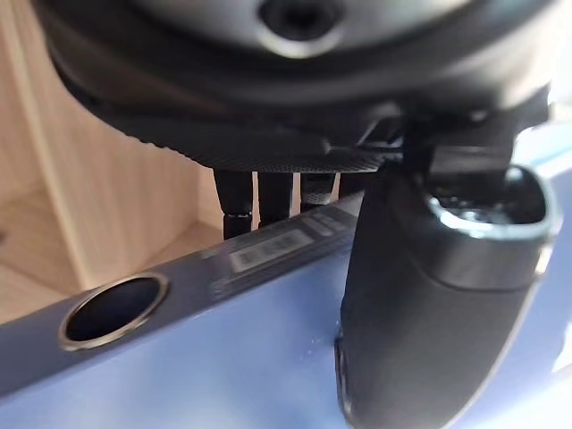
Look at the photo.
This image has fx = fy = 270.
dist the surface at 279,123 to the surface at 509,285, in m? Approximately 0.050 m
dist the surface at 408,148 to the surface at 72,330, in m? Approximately 0.092 m
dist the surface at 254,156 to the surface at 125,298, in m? Approximately 0.054 m
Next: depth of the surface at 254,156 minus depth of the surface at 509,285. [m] Approximately 0.027 m
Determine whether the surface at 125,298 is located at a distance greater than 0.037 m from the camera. Yep
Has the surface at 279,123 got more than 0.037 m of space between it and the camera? Yep
